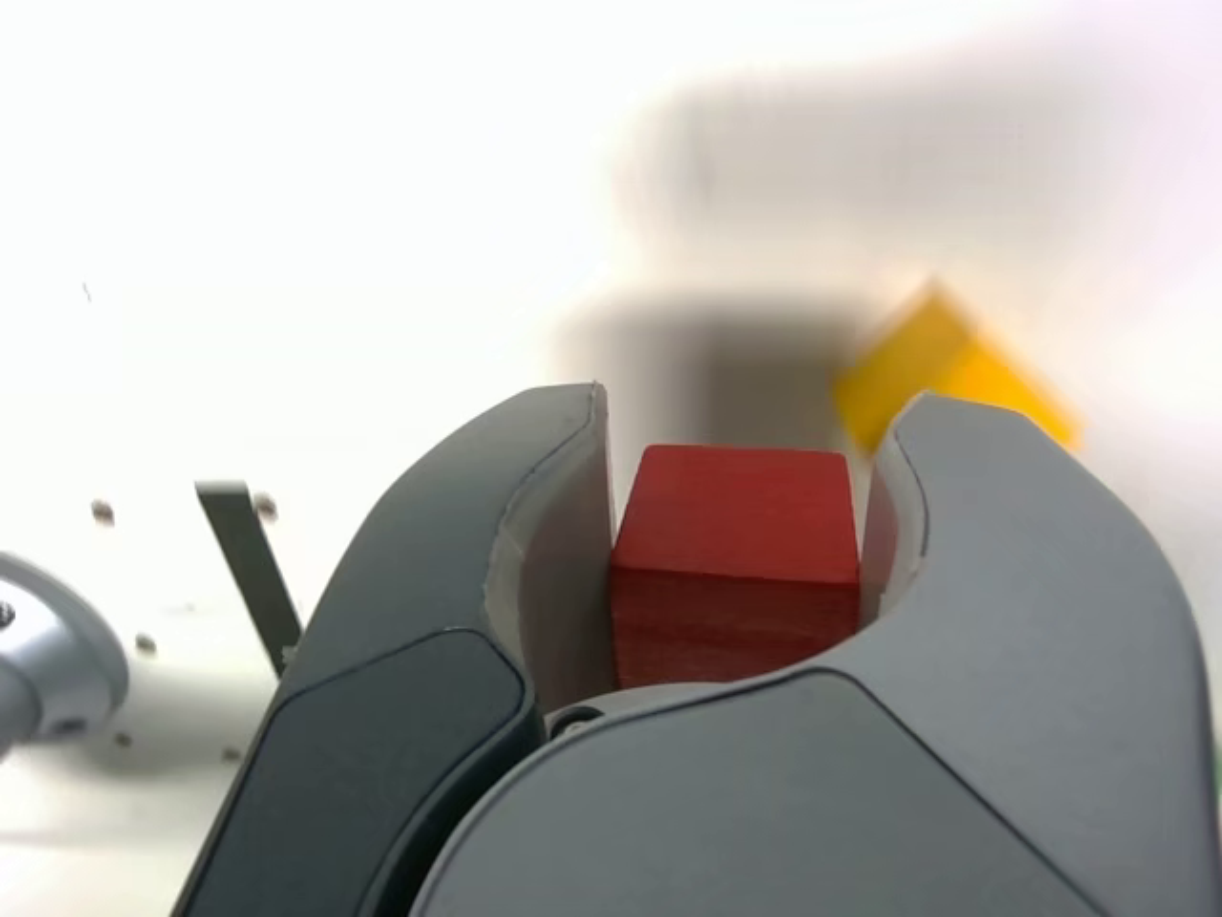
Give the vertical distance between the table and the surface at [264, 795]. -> 6.7 inches.
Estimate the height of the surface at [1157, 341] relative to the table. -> 0.0 inches.
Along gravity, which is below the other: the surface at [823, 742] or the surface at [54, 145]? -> The surface at [54, 145].
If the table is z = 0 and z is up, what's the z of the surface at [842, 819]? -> 6.9 inches.
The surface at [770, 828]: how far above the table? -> 6.9 inches.
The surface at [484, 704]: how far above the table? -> 6.4 inches.
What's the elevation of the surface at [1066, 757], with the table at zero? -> 6.7 inches.
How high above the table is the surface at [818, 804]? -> 6.8 inches.
